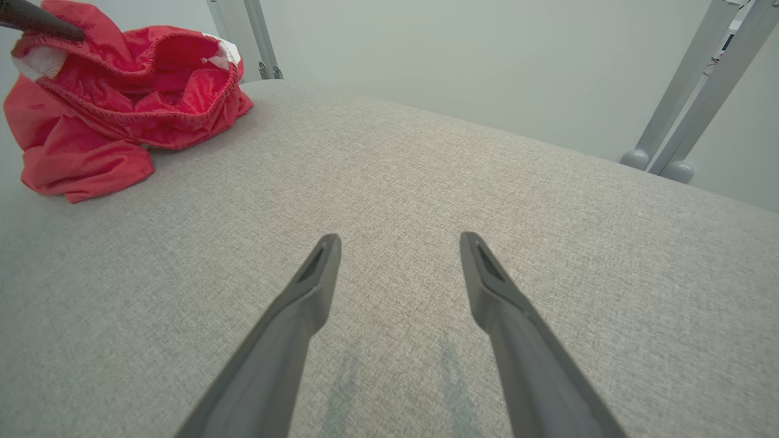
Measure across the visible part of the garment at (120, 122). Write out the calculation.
Real size ≈ 16.8 cm
Opposite edges: (102, 196), (144, 27)
Apparent size = √((144 − 102)² + (196 − 27)²) = 174 px
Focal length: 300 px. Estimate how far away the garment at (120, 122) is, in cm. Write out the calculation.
Depth = focal length × real size / apparent size = 300 × 16.8 / 174 = 29.0 cm
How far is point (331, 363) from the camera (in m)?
0.153
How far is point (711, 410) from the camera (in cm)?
12.6
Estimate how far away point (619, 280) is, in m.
0.176
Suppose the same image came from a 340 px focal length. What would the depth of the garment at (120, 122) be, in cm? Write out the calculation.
Depth = focal length × real size / apparent size = 340 × 16.8 / 174 = 32.8 cm
